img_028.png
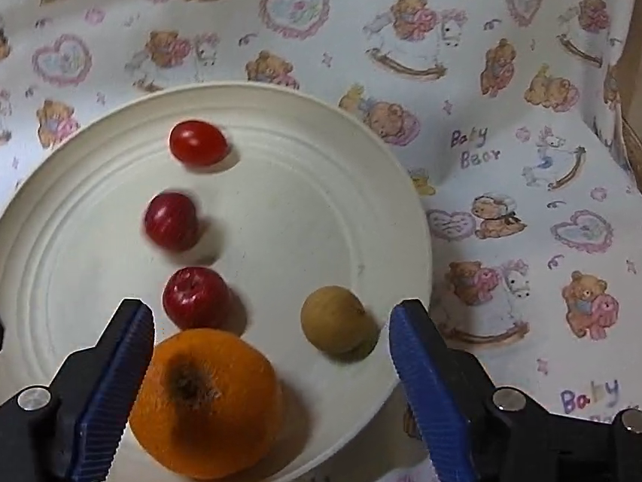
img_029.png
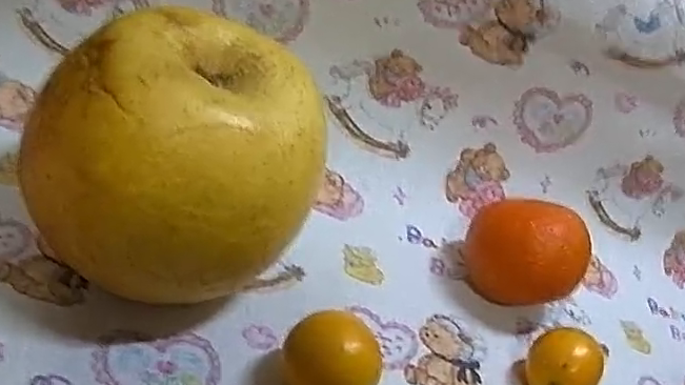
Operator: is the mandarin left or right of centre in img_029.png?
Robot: right
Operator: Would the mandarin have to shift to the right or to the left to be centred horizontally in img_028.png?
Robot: right
